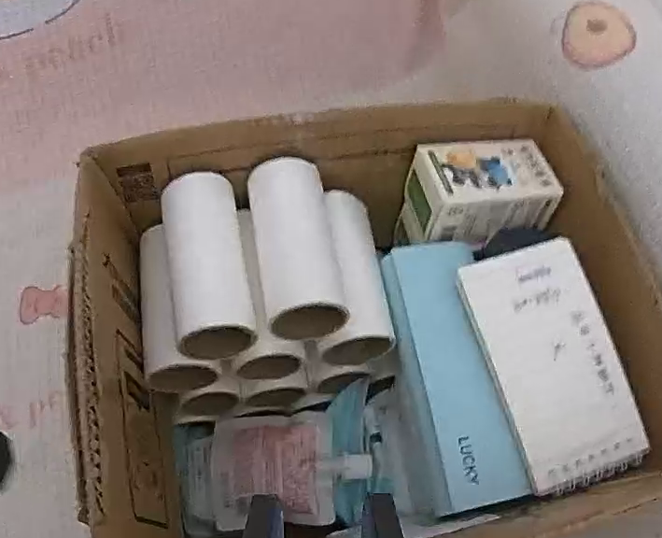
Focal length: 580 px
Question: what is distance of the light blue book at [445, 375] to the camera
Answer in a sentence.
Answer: The camera is separated from the light blue book at [445, 375] by 31 cm.

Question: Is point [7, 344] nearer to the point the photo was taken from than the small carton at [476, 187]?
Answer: No

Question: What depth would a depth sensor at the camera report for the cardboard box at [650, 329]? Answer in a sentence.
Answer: The distance from the camera to the cardboard box at [650, 329] is 29 cm.

